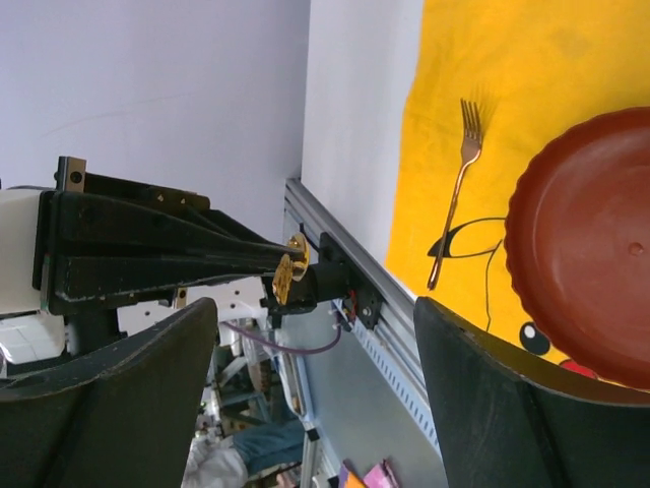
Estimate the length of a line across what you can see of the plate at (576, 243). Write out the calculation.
True size ~ 16.5 cm
Edge pixels: (576, 125), (576, 361)
Apparent size = 361 - 125 = 236 px
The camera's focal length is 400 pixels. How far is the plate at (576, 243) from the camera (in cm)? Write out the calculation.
Depth = focal length * true size / apparent size = 400 * 16.5 / 236 = 28.0 cm
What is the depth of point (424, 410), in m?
0.51
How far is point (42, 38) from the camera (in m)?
0.58
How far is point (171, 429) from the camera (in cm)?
10.0
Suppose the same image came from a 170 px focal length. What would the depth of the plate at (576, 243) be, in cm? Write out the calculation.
Depth = focal length * true size / apparent size = 170 * 16.5 / 236 = 11.9 cm
